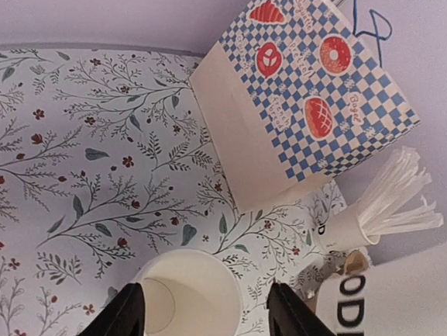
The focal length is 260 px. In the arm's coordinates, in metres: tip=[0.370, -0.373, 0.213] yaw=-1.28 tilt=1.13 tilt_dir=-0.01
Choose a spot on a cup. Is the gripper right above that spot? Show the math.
Cup: at (193, 291)
Going straight down, the gripper lands at: (103, 304)
Error right in the picture: about 0.071 m
Error up in the picture: about 0.018 m
Picture right, in the arm's axes = (cos(yaw), sin(yaw)) = (cos(-1.28), sin(-1.28)) = (0.287, -0.958)
Picture up, in the arm's axes = (-sin(yaw), cos(yaw)) = (0.958, 0.287)
Move = error right * picture right + error up * picture up = 0.071 * (0.287, -0.958) + 0.018 * (0.958, 0.287) = (0.038, -0.063) m
New position = tip + move = (0.370, -0.373) + (0.038, -0.063) = (0.408, -0.436) m
Distance to move = sqrt(0.038^2 + (-0.063)^2) = 0.074 m
Lined up (within 0.02 m)? 0.074 >= 0.02, so no
